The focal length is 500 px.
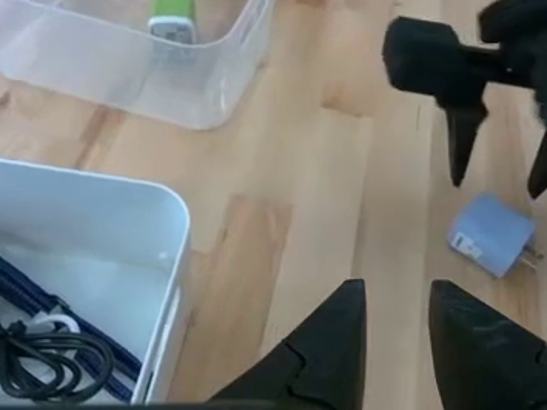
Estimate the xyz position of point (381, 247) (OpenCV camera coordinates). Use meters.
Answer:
(0.071, 0.028, 0.320)

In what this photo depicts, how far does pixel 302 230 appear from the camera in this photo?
12.85 inches

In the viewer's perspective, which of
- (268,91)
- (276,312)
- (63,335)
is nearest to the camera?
(63,335)

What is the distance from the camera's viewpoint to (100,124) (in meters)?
0.374

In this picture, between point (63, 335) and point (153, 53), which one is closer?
point (63, 335)

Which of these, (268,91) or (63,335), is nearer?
(63,335)

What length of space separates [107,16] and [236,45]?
0.520 feet

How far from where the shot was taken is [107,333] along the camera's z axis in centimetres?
28.5

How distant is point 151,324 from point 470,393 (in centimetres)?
24.0

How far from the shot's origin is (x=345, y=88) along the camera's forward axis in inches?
15.78

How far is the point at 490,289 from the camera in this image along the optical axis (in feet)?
0.996

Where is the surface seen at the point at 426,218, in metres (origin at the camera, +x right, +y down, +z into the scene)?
(0.105, 0.009, 0.333)

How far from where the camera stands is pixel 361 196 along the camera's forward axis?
34.2cm

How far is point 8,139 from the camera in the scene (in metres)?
0.365

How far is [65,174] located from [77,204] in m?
0.022

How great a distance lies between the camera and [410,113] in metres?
0.387

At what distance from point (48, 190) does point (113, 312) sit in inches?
2.97

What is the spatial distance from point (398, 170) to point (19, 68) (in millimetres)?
277

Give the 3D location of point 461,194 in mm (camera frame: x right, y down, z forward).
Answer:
(135, -7, 344)

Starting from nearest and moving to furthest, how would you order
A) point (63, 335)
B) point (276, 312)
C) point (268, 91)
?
point (63, 335), point (276, 312), point (268, 91)

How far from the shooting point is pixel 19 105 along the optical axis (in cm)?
38.1

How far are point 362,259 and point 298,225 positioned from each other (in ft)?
0.157
